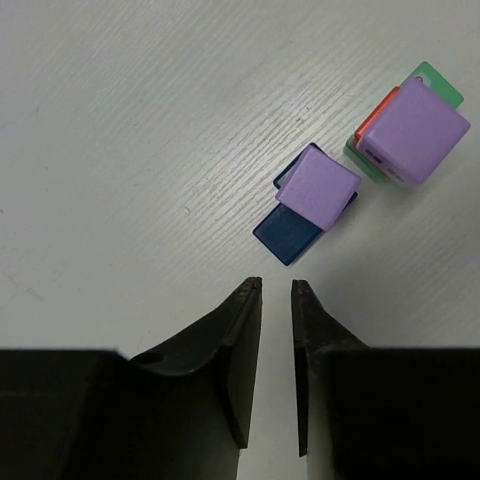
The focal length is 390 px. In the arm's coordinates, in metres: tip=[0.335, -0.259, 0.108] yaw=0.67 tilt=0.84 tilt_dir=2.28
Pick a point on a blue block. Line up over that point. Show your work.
Blue block: pixel (285, 236)
Going straight down, the gripper lands at: (288, 265)
Offset right in the image ≈ -0.001 m
Offset up in the image ≈ 0.018 m
Image right, in the arm's axes = (cos(yaw), sin(yaw)) = (cos(0.67), sin(0.67)) = (0.784, 0.621)
Image up, in the arm's axes = (-sin(yaw), cos(yaw)) = (-0.621, 0.784)
Move = offset right × image right + offset up × image up = -0.001 × (0.784, 0.621) + 0.018 × (-0.621, 0.784) = (-0.012, 0.013) m
New position = tip + move = (0.335, -0.259) + (-0.012, 0.013) = (0.323, -0.246) m
Length of the move = √((-0.012)² + 0.013²) = 0.018 m
Lined up already (within 0.02 m)? 0.018 < 0.02, so yes
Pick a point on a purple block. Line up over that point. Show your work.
Purple block: pixel (412, 131)
Going straight down, the gripper lands at: (288, 265)
Offset right in the image ≈ 0.052 m
Offset up in the image ≈ 0.059 m
Image right, in the arm's axes = (cos(yaw), sin(yaw)) = (cos(0.67), sin(0.67)) = (0.784, 0.621)
Image up, in the arm's axes = (-sin(yaw), cos(yaw)) = (-0.621, 0.784)
Move = offset right × image right + offset up × image up = 0.052 × (0.784, 0.621) + 0.059 × (-0.621, 0.784) = (0.004, 0.079) m
New position = tip + move = (0.335, -0.259) + (0.004, 0.079) = (0.339, -0.180) m
Length of the move = √(0.004² + 0.079²) = 0.079 m
Lined up already (within 0.02 m)? 0.079 ≥ 0.02, so no
